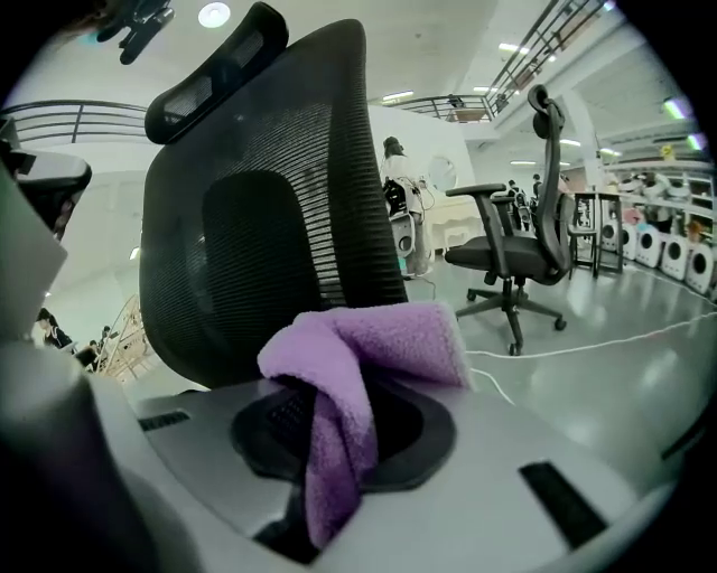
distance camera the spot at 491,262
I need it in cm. 55.9
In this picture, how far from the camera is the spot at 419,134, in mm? 1914
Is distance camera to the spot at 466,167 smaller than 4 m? Yes
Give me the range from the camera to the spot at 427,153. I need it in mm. 1989
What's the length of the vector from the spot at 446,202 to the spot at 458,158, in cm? 85.6
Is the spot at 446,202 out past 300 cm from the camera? No
